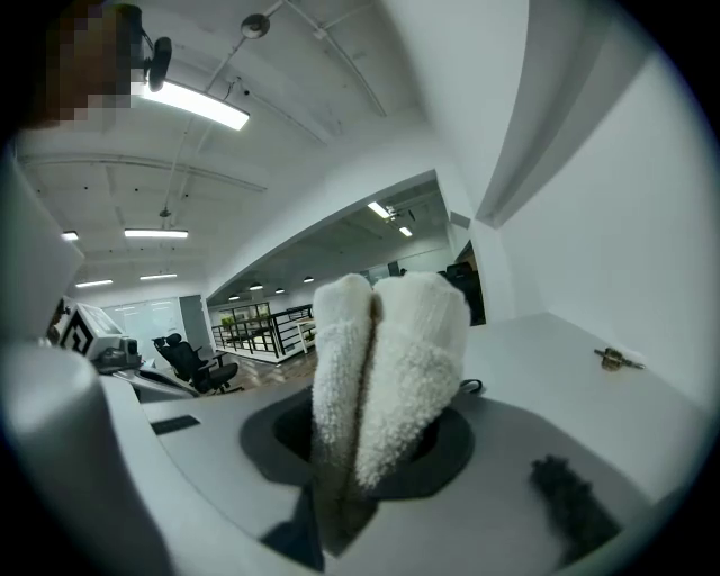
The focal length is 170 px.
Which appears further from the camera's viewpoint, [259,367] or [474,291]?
[259,367]

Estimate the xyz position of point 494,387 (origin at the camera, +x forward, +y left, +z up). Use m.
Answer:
(0.337, -0.344, -0.255)

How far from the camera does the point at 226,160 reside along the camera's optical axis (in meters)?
1.811

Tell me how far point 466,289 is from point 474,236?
0.847 meters

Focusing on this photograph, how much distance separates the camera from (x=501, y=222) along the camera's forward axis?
1033 millimetres

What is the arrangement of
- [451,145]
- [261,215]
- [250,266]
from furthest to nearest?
[250,266], [261,215], [451,145]

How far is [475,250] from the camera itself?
4.940 feet

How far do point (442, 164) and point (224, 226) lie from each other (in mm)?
5104

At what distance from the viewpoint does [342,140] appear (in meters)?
1.883

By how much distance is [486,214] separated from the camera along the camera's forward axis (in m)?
1.170

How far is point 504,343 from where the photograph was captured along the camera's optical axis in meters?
0.525

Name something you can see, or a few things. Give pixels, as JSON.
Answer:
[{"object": "folded white cloth", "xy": [388, 361]}]

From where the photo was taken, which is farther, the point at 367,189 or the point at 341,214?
the point at 341,214

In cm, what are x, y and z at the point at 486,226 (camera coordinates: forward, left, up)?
(122.2, -107.3, 54.2)

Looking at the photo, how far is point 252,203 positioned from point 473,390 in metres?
4.215

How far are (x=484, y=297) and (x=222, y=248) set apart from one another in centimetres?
582.4

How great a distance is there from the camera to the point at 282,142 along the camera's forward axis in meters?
1.914

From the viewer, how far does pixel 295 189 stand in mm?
2383
